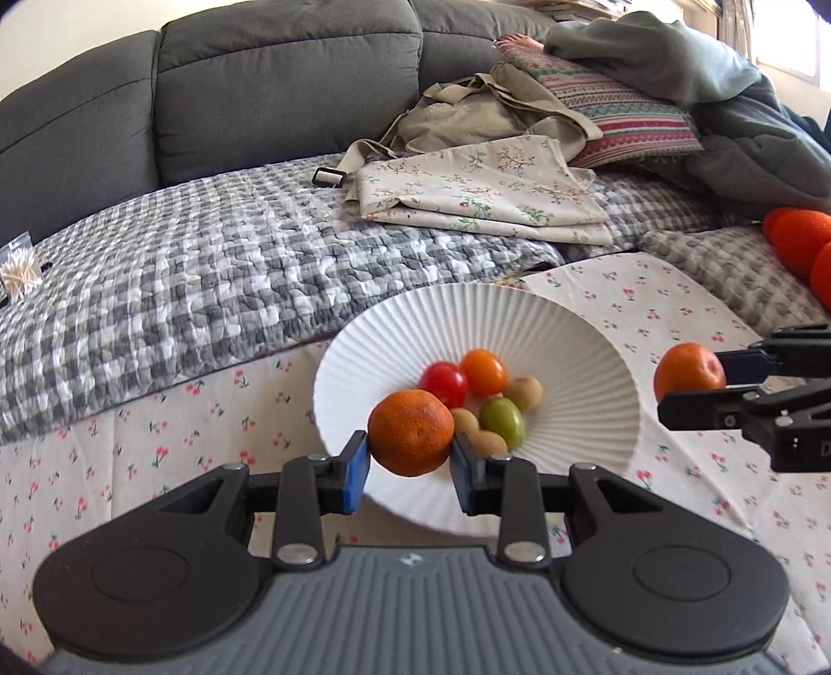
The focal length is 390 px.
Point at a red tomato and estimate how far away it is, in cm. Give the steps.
Pixel: (444, 383)
Edges: (426, 368), (467, 396)
Span in the image = √((467 − 426)² + (396 − 368)²) = 50 px
Physical span ≈ 3.2 cm
Depth = focal length × physical span ÷ span in the image = 390 × 3.2 ÷ 50 = 25.0 cm
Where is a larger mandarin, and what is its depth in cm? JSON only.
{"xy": [688, 372], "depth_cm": 14.3}
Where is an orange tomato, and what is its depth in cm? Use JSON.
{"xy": [484, 372], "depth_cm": 25.9}
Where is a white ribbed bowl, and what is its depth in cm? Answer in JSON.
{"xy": [572, 333], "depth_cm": 28.1}
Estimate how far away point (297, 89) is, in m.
0.602
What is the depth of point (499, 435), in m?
0.217
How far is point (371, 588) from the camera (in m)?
0.053
